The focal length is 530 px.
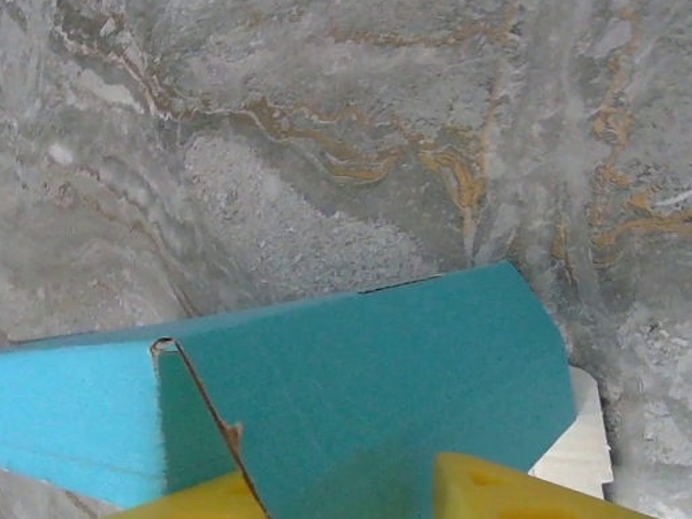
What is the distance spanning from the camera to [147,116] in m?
0.296

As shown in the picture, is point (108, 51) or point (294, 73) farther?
point (108, 51)

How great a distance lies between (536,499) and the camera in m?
0.071

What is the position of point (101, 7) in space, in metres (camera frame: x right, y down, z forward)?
(-0.142, -0.146, 0.312)

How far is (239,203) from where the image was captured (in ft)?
0.843

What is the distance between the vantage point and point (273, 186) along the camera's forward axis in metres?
0.243

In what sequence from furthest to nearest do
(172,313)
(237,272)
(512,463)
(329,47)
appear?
(172,313) → (237,272) → (329,47) → (512,463)

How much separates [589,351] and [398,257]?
0.077 metres

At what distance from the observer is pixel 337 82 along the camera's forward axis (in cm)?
21.4

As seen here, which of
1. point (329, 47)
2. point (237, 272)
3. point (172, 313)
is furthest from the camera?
point (172, 313)

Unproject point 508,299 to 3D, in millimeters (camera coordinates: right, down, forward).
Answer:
(49, 12, 156)

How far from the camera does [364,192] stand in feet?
0.695

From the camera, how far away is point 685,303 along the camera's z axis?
147 mm

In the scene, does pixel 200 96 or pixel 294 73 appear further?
pixel 200 96

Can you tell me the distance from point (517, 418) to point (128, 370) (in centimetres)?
9.6

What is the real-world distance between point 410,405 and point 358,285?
121mm

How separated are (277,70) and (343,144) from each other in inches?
1.94

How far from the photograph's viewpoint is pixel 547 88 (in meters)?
0.165

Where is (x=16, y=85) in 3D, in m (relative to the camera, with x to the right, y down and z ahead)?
(-0.239, -0.126, 0.389)

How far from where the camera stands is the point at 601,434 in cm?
16.5

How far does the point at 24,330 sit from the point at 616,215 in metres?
0.446

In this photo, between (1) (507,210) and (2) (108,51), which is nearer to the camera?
(1) (507,210)

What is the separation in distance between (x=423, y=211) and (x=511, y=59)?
5.9cm
